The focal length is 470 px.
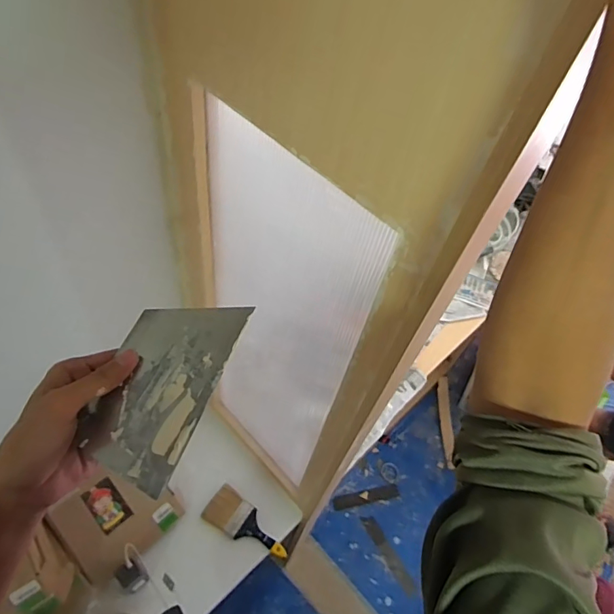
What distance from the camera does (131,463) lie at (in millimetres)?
301

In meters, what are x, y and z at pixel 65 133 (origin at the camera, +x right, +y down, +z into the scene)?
(-0.396, -0.285, 0.767)

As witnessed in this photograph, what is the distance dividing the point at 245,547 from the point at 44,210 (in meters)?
1.01

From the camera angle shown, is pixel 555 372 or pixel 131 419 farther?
pixel 131 419

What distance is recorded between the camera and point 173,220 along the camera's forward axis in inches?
36.15

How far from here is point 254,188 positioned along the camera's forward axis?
2.270 feet

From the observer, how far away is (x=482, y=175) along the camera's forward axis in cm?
38.2

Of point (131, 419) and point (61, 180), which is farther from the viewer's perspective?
point (61, 180)

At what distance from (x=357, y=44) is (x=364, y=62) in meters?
0.02

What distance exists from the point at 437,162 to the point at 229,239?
501 mm

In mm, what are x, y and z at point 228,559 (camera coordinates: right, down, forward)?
(-216, 693, 1281)

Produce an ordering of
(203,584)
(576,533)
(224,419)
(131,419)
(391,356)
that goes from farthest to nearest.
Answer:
(224,419) > (203,584) > (391,356) > (131,419) > (576,533)

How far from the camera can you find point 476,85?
0.36m

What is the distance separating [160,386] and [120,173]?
0.68 m

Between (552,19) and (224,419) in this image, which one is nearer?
(552,19)

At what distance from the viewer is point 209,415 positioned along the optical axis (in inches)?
56.10

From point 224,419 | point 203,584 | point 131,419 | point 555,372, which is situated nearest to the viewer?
point 555,372

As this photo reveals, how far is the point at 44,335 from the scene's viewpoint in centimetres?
91.0

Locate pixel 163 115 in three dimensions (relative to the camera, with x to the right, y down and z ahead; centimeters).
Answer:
(-22.8, -30.4, 74.2)

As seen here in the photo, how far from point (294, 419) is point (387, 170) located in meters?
0.80

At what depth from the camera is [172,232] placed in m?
0.95

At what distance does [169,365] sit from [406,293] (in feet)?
0.98

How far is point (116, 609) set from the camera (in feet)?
3.72
